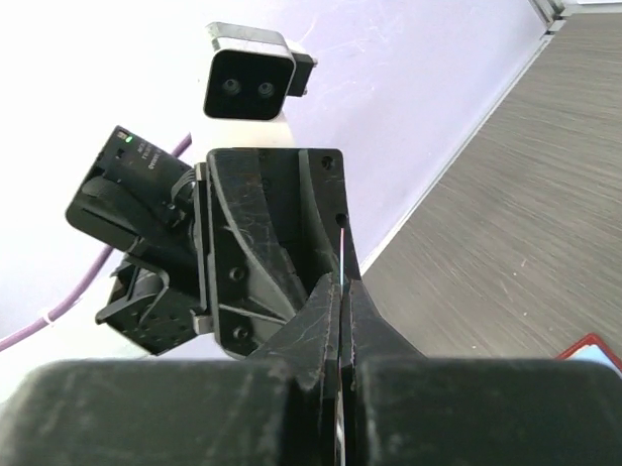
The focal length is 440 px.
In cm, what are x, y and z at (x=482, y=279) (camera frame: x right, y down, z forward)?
(22.2, 6.1, 54.7)

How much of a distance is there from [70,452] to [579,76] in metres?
0.72

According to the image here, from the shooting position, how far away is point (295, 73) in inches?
9.10

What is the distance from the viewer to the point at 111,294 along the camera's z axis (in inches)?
13.53

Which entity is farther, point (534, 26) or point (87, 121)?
point (534, 26)

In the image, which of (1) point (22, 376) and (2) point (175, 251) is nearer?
(2) point (175, 251)

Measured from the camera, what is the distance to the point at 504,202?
0.58 meters

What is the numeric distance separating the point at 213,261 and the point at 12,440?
0.19 meters

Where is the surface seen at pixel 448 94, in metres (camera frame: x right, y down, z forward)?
(0.243, -0.244, 0.749)

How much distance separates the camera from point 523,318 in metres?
0.47

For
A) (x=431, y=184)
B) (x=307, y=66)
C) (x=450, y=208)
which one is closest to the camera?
(x=307, y=66)

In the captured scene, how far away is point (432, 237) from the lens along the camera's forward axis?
2.169 feet

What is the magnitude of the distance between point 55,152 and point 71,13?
0.18 metres

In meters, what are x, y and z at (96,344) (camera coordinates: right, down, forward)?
(-0.160, 0.084, 0.340)

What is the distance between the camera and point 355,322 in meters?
0.10

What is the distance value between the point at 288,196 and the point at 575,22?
0.68m

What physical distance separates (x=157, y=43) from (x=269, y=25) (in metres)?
0.15

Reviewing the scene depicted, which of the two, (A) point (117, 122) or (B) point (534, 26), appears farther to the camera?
(B) point (534, 26)

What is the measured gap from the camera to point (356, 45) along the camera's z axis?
0.68m

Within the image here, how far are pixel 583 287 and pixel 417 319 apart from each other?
22.7 centimetres

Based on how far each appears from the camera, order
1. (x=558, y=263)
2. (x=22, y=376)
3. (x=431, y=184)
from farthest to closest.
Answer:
(x=431, y=184)
(x=558, y=263)
(x=22, y=376)

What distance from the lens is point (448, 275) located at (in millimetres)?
598

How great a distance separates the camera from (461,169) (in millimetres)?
683
